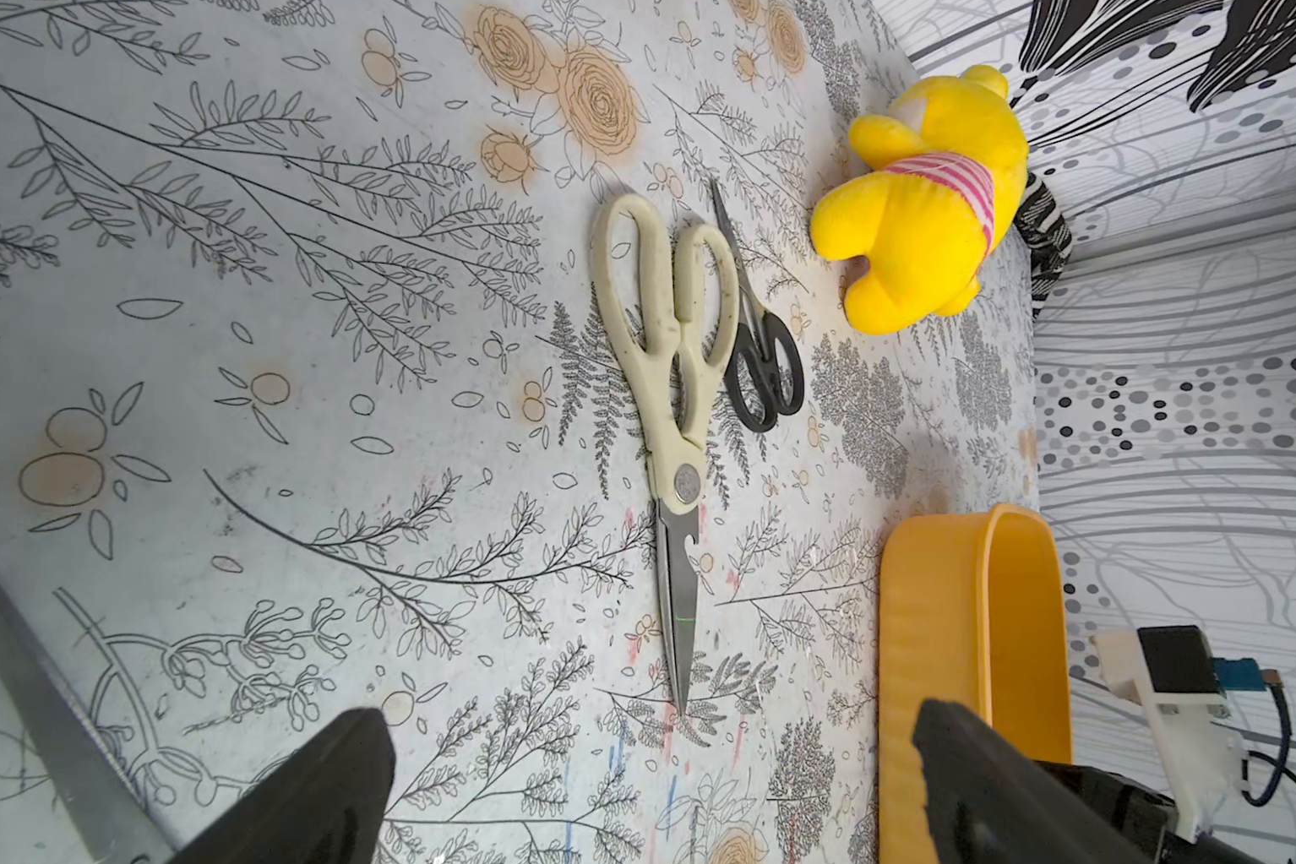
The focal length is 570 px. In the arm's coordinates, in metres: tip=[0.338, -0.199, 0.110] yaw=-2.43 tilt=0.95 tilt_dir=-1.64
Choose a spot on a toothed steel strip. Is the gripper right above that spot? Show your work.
Toothed steel strip: pixel (48, 703)
Where the gripper would land: (403, 630)
Gap right in the picture ≈ -0.072 m
Gap up in the picture ≈ -0.002 m
Picture right, in the arm's axes = (cos(yaw), sin(yaw)) = (cos(-2.43), sin(-2.43)) = (-0.757, -0.653)
Picture up, in the arm's axes = (-sin(yaw), cos(yaw)) = (0.653, -0.757)
Move = gap right · picture right + gap up · picture up = -0.072 · (-0.757, -0.653) + (-0.002) · (0.653, -0.757) = (0.053, 0.049) m
Goal = tip + move = (0.338, -0.199) + (0.053, 0.049) = (0.391, -0.150) m
Distance to move = √(0.053² + 0.049²) = 0.072 m
Lined up (within 0.02 m)? 0.072 ≥ 0.02, so no
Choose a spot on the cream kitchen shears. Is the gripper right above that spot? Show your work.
Cream kitchen shears: pixel (667, 370)
Where the gripper would land: (403, 630)
Gap right in the picture ≈ 0.095 m
Gap up in the picture ≈ 0.083 m
Picture right, in the arm's axes = (cos(yaw), sin(yaw)) = (cos(-2.43), sin(-2.43)) = (-0.757, -0.653)
Picture up, in the arm's axes = (-sin(yaw), cos(yaw)) = (0.653, -0.757)
Move = gap right · picture right + gap up · picture up = 0.095 · (-0.757, -0.653) + 0.083 · (0.653, -0.757) = (-0.018, -0.125) m
Goal = tip + move = (0.338, -0.199) + (-0.018, -0.125) = (0.320, -0.324) m
Distance to move = √((-0.018)² + (-0.125)²) = 0.126 m
Lined up (within 0.02 m)? 0.126 ≥ 0.02, so no
